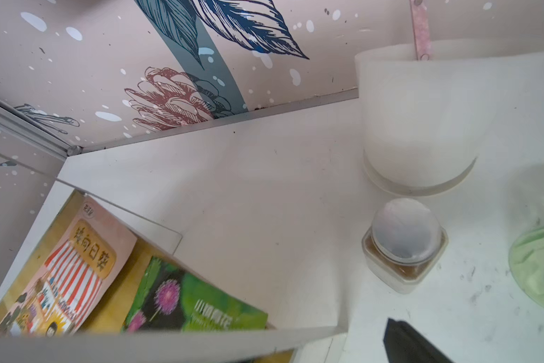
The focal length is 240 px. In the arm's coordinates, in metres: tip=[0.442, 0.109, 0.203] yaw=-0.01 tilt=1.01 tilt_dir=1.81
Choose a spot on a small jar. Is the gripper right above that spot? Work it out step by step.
Small jar: at (405, 244)
Where the gripper would land: (339, 335)
Gap right in the image: about 0.065 m
Gap up in the image: about 0.050 m
Image right, in the arm's axes = (cos(yaw), sin(yaw)) = (cos(-0.01), sin(-0.01)) = (1.000, -0.010)
Image up, in the arm's axes = (-sin(yaw), cos(yaw)) = (0.010, 1.000)
Move = gap right * image right + gap up * image up = 0.065 * (1.000, -0.010) + 0.050 * (0.010, 1.000) = (0.066, 0.049) m
Target = tip + move = (0.442, 0.109) + (0.066, 0.049) = (0.508, 0.158) m
Distance to move = sqrt(0.066^2 + 0.049^2) = 0.082 m
Lined up (within 0.02 m)? 0.082 >= 0.02, so no
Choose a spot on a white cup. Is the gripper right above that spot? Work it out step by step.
White cup: at (423, 116)
Where the gripper would land: (339, 335)
Gap right in the image: about 0.092 m
Gap up in the image: about 0.125 m
Image right, in the arm's axes = (cos(yaw), sin(yaw)) = (cos(-0.01), sin(-0.01)) = (1.000, -0.010)
Image up, in the arm's axes = (-sin(yaw), cos(yaw)) = (0.010, 1.000)
Move = gap right * image right + gap up * image up = 0.092 * (1.000, -0.010) + 0.125 * (0.010, 1.000) = (0.093, 0.124) m
Target = tip + move = (0.442, 0.109) + (0.093, 0.124) = (0.535, 0.233) m
Distance to move = sqrt(0.093^2 + 0.124^2) = 0.155 m
Lined up (within 0.02 m)? 0.155 >= 0.02, so no
